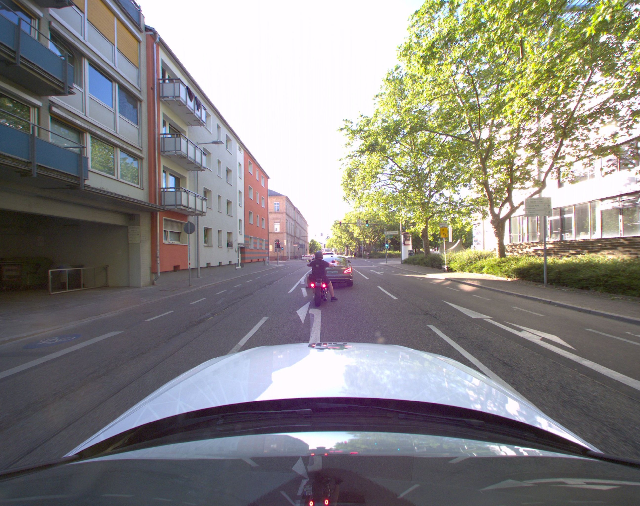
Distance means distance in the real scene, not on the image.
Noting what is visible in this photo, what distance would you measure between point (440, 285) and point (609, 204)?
19972 mm

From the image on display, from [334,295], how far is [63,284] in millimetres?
13181

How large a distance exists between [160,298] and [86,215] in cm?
424

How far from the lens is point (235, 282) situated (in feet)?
45.0

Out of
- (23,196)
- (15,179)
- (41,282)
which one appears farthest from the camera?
(41,282)

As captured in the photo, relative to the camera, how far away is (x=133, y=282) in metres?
11.1

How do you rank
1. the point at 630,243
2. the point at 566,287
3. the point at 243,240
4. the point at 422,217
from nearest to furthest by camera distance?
the point at 566,287, the point at 630,243, the point at 422,217, the point at 243,240

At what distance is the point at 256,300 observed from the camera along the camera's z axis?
326 inches

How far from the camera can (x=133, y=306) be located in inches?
310

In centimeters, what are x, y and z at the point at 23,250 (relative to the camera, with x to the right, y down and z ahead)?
(-1428, -4, 1136)

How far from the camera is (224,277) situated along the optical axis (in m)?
16.5

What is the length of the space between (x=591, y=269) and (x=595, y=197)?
1724 centimetres

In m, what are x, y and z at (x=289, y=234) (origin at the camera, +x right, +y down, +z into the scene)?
(-7.53, -3.51, 51.16)

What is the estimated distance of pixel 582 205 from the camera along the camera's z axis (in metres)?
25.1

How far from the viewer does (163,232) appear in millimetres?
12387

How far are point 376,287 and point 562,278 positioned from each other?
688 centimetres

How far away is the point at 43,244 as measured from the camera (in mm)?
11351

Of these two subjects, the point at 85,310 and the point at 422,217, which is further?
the point at 422,217

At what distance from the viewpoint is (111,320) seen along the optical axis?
6.20 metres

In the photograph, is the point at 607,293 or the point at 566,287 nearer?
the point at 607,293

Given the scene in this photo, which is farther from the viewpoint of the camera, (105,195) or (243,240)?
(243,240)

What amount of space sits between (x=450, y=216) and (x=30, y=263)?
30692 millimetres

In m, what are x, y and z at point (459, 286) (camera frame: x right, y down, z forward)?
(6.13, 1.55, 10.83)
